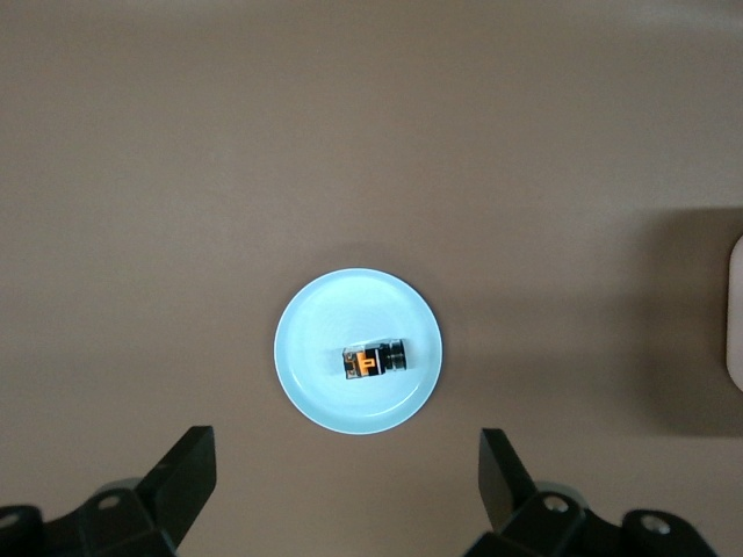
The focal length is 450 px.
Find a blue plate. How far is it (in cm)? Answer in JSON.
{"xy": [350, 306], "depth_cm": 50.9}
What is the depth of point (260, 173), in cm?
50.7
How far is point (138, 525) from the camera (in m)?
0.094
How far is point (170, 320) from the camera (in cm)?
52.0
